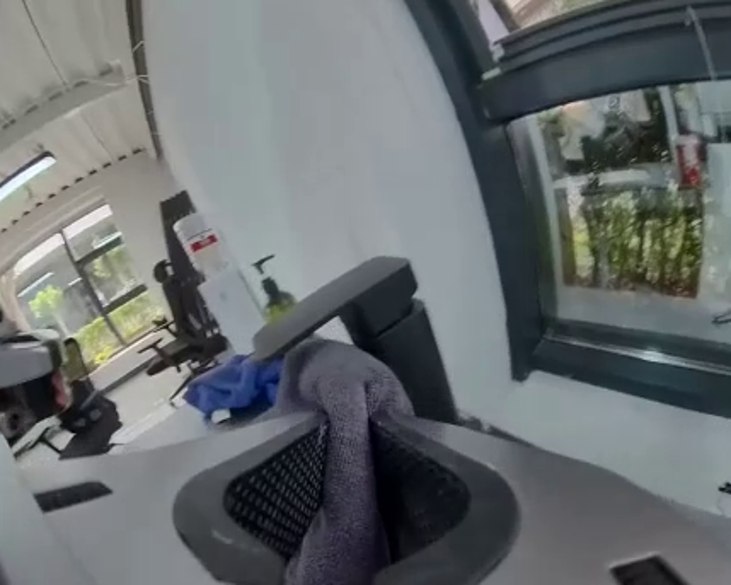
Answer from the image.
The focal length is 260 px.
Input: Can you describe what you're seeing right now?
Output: I see a grey cloth draped in front of me, with a blue cloth and a pump bottle behind it, in a white-walled room with office chairs and dark-framed windows.
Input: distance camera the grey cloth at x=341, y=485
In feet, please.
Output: ~0.3 feet
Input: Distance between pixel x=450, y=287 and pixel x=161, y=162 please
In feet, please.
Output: ~13.6 feet
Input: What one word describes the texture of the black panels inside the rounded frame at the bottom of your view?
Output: Mesh
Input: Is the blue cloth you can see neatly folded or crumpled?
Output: Crumpled in a heap
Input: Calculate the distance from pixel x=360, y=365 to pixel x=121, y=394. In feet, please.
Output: ~14.0 feet
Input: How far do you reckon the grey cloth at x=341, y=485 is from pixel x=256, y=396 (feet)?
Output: ~1.1 feet
